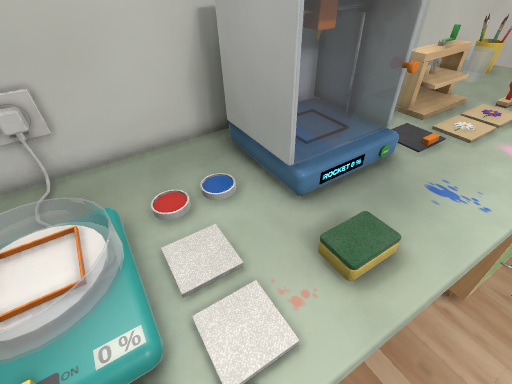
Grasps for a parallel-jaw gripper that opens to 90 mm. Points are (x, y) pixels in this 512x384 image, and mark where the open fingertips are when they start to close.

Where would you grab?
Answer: [[195, 191], [241, 184]]

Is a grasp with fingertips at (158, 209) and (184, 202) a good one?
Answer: No

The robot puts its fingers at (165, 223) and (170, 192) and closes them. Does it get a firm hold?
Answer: Yes

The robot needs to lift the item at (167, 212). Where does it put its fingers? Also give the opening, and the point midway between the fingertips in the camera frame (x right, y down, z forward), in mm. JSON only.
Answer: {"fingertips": [[146, 213], [195, 199]], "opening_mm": 85, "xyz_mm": [-145, 25, 474]}

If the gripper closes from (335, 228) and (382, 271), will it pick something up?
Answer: Yes

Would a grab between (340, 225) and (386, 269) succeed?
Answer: Yes

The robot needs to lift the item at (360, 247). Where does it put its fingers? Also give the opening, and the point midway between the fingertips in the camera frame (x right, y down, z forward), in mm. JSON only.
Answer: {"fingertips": [[313, 241], [369, 282]], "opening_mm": 89, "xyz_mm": [112, 92, 370]}

